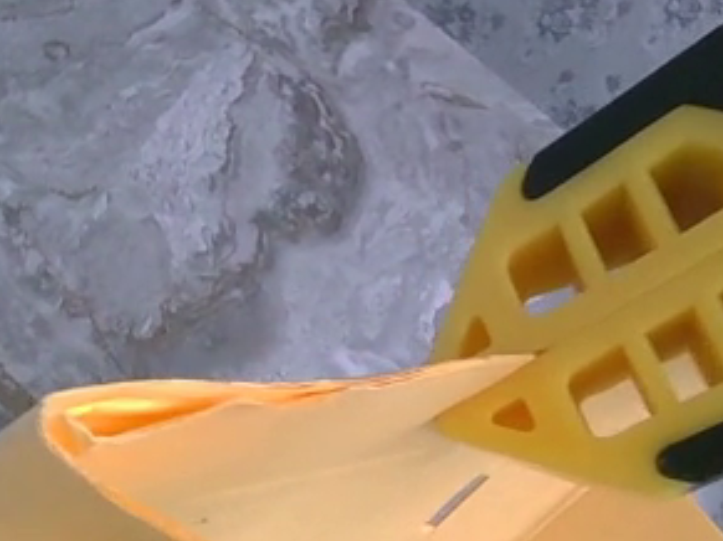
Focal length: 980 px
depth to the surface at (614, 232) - 5 inches
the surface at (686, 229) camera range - 5 inches
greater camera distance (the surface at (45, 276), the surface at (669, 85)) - the surface at (45, 276)
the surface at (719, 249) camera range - 5 inches
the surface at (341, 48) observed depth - 22 inches
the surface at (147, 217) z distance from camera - 17 inches
